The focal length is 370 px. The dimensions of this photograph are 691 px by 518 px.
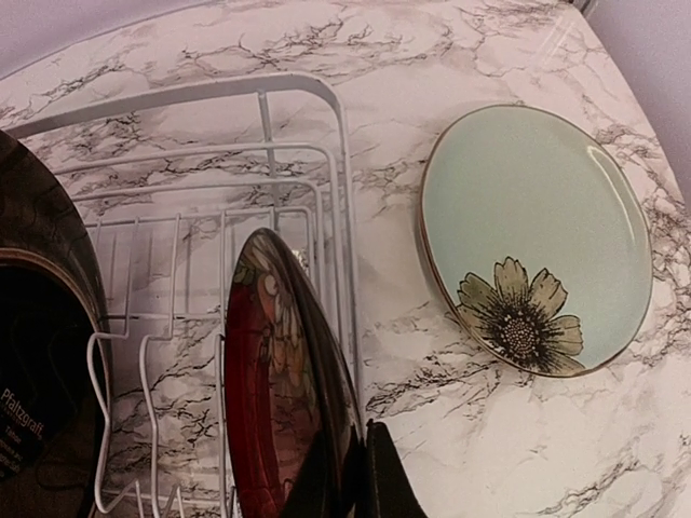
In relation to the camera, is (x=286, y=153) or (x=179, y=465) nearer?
(x=179, y=465)

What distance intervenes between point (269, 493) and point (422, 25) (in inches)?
14.57

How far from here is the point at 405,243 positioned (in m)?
0.237

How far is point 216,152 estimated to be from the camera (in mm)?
253

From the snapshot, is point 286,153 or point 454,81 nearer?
point 286,153

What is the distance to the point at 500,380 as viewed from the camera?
0.701 ft

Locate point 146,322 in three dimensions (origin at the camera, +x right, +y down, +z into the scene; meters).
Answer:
(-0.123, 0.043, 0.217)

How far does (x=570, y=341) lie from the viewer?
8.22 inches

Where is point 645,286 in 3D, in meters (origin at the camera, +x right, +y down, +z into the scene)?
(0.228, 0.023, 0.209)

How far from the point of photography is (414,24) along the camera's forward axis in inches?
11.77

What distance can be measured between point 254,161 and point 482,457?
24.9 cm

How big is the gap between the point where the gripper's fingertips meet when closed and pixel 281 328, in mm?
38

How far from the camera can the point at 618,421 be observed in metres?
0.204

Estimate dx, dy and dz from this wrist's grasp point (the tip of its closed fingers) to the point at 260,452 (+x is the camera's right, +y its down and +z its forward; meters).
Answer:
(-0.028, 0.017, 0.023)

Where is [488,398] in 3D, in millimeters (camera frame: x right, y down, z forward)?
(96, 90, 210)

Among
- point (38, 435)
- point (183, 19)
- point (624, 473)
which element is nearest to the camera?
point (38, 435)

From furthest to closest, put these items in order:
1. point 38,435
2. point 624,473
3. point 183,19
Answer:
point 183,19, point 624,473, point 38,435

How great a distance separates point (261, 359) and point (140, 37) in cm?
35.0

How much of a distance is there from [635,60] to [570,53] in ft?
0.370

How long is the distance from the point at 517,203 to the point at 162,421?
284 millimetres

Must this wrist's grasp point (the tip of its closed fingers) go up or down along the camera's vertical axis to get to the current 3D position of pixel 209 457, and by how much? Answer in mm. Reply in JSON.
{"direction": "down", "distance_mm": 71}

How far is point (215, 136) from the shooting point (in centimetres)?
25.6

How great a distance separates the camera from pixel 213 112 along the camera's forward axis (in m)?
0.263

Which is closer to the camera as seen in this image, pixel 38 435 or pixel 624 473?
pixel 38 435

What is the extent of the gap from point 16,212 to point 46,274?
0.086 feet

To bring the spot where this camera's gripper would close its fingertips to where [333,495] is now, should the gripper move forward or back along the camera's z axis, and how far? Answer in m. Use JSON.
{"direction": "back", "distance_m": 0.026}

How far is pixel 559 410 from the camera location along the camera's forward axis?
0.208m
